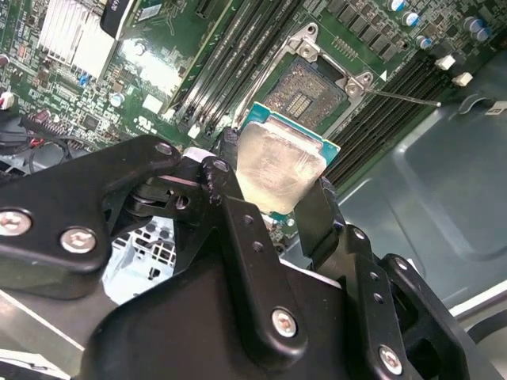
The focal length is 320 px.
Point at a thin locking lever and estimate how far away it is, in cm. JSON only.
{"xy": [404, 96], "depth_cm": 24.1}
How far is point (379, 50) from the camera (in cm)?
22.3
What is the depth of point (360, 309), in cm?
7.9
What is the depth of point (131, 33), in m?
0.180
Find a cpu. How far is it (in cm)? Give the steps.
Position in the image: (281, 166)
Edge pixels: (237, 143), (311, 185)
Apparent size = sqrt((311 - 237)^2 + (185 - 143)^2) = 85 px
Physical size ≈ 4.1 cm
Distance = focal length * physical size / apparent size = 320 * 4.1 / 85 = 15.4 cm
